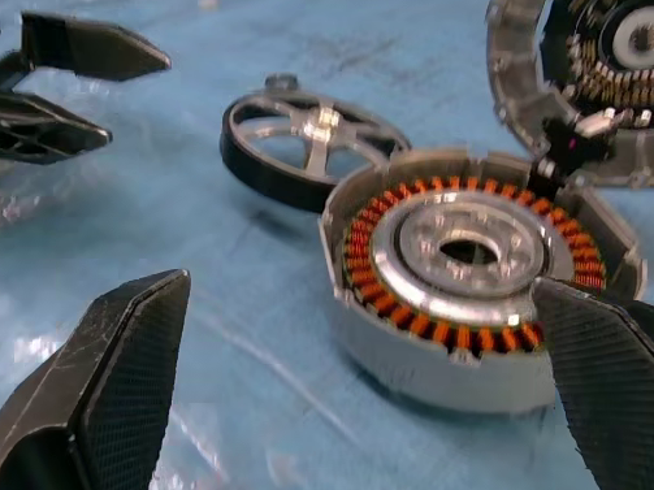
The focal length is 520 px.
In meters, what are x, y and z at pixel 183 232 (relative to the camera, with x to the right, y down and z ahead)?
(-0.061, -0.005, 0.217)

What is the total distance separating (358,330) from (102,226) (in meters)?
0.138

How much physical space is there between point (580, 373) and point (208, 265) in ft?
0.477

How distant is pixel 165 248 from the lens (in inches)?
8.25

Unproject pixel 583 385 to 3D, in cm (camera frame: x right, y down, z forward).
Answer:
(4.2, 2.3, 8.6)

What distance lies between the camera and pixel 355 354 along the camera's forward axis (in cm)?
15.0

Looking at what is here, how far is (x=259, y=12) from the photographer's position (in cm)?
42.9

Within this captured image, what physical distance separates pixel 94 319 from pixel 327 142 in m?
0.151

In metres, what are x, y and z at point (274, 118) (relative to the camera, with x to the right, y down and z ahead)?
(-0.023, -0.055, 0.224)

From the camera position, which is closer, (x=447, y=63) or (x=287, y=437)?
(x=287, y=437)

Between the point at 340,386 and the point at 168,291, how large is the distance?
0.287 ft

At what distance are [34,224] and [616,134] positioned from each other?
233 mm

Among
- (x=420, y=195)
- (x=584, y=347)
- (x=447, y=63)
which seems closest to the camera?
(x=584, y=347)

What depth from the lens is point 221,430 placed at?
0.151 meters

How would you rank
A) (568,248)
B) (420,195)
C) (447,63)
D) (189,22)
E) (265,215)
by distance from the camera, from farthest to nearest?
(189,22)
(447,63)
(265,215)
(420,195)
(568,248)

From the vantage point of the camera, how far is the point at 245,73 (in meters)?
0.335

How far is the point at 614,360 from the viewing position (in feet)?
0.255

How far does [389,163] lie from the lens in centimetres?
18.9

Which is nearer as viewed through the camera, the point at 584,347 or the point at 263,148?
the point at 584,347

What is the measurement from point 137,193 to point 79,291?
0.210 ft

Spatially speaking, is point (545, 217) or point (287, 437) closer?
point (287, 437)

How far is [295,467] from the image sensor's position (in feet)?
0.471

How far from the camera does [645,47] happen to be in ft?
0.504
